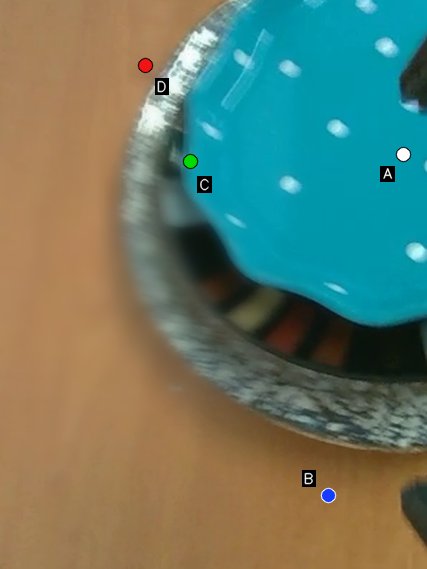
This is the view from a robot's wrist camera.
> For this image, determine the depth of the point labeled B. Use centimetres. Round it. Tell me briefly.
Its depth is about 23 centimetres.
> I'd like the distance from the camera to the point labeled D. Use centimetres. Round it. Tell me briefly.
The point labeled D sits about 36 centimetres away.
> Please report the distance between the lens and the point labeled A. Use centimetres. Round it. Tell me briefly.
The point labeled A sits about 23 centimetres away.
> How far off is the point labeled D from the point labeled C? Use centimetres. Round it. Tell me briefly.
Around 14 centimetres, point to point.
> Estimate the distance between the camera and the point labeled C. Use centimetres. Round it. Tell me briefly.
Roughly 26 centimetres.
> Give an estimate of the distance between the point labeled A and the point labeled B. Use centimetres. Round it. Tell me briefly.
About 14 centimetres.
